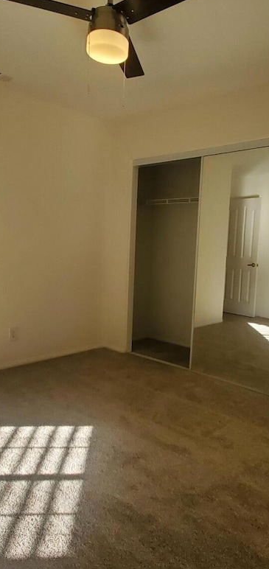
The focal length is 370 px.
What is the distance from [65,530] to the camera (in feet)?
5.44

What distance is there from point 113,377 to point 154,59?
266cm

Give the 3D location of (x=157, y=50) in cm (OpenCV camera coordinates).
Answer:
(17, -165, 256)

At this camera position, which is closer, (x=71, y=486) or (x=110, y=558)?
(x=110, y=558)

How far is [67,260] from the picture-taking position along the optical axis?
407cm

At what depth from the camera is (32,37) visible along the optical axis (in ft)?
8.24

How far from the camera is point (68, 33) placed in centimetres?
240

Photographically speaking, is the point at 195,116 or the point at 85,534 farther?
the point at 195,116

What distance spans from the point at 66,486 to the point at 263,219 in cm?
331

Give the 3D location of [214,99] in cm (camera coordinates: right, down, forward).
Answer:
(74, -170, 332)

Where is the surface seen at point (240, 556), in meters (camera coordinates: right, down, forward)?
(0.44, 1.10, 1.51)

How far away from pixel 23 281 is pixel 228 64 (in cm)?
262

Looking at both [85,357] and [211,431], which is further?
[85,357]

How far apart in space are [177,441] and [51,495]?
0.84 metres

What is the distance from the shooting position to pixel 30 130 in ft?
11.8

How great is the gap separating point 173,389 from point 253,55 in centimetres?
267

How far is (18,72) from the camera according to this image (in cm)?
311

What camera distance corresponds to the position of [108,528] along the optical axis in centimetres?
166

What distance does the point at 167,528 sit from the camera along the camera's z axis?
1647 mm

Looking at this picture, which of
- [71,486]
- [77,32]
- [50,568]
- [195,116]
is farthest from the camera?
[195,116]

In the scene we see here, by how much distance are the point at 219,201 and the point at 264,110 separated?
3.29ft

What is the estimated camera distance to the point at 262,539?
1.59 meters

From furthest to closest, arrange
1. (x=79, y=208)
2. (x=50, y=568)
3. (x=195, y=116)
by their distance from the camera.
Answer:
(x=79, y=208) > (x=195, y=116) > (x=50, y=568)
